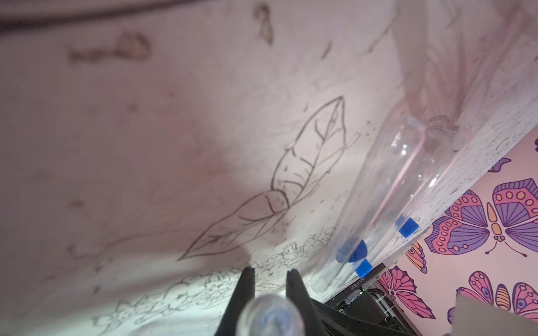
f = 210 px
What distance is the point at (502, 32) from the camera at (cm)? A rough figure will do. 8
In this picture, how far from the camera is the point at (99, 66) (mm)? 29
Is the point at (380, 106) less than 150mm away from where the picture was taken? Yes.
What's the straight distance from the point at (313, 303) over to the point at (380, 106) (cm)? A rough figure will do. 7
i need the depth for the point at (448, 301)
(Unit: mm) 571
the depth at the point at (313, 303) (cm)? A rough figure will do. 7
